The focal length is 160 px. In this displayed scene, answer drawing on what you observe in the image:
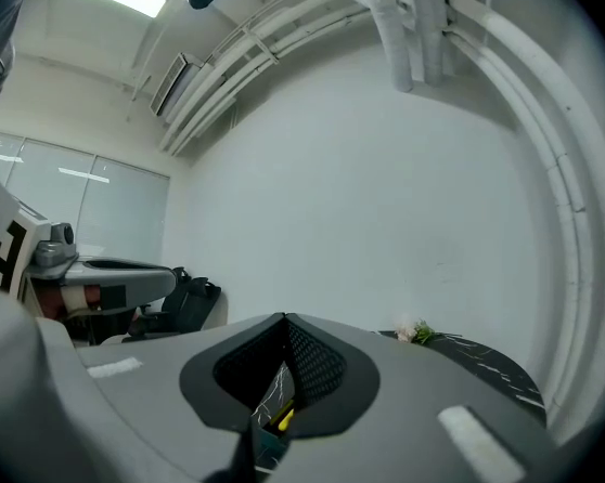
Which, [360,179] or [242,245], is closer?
[360,179]

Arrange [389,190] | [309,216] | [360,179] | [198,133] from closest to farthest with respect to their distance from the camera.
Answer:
[389,190] → [360,179] → [309,216] → [198,133]

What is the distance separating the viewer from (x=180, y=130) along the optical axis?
1451mm

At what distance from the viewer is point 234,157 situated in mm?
1349

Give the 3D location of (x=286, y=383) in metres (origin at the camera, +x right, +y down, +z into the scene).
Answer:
(-0.037, 0.397, 0.373)

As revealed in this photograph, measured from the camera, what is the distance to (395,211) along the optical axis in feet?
2.269

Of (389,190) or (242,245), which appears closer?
(389,190)

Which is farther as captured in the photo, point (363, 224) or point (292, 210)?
point (292, 210)

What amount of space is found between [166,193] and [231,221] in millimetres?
1348

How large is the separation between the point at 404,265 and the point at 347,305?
32.4 cm

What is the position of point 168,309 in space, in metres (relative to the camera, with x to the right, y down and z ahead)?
(-1.351, 0.714, 1.302)

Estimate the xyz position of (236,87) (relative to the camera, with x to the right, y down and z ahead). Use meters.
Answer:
(-0.580, -1.426, 1.074)

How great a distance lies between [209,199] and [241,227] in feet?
2.136

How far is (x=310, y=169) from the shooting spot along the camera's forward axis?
93.0 cm

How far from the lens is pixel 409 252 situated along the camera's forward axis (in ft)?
2.135

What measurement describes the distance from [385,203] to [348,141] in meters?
0.417

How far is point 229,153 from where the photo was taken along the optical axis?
141.0 centimetres

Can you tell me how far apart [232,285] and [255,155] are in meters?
1.067

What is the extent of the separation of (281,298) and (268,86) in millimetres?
1976

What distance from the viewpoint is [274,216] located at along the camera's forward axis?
40.80 inches

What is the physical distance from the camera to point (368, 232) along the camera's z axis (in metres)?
0.748

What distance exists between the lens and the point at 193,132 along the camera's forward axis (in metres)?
1.465

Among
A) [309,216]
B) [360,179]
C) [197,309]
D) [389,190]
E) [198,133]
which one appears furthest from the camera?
[198,133]
